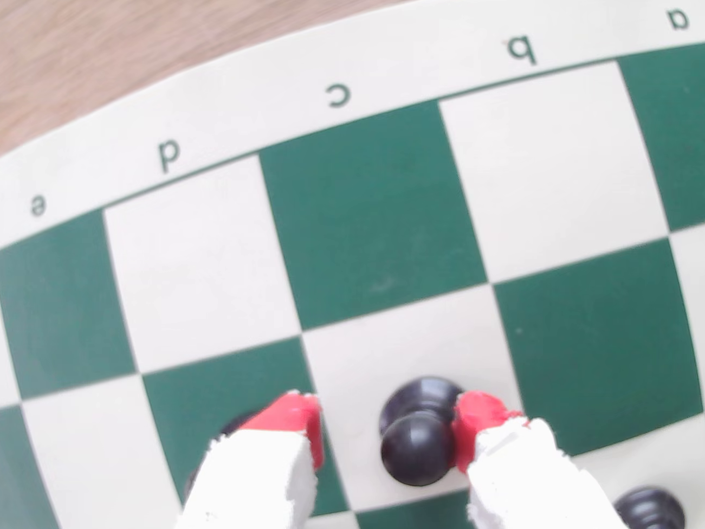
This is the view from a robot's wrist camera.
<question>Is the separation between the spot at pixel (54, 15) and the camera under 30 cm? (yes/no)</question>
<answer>yes</answer>
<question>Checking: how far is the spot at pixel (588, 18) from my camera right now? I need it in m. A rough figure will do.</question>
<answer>0.12 m</answer>
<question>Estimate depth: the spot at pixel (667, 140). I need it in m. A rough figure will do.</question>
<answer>0.12 m</answer>
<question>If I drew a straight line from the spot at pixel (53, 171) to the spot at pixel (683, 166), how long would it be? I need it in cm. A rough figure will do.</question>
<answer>14 cm</answer>
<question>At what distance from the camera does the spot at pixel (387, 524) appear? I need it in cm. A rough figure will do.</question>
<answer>13 cm</answer>
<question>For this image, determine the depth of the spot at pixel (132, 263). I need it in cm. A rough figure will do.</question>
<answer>14 cm</answer>
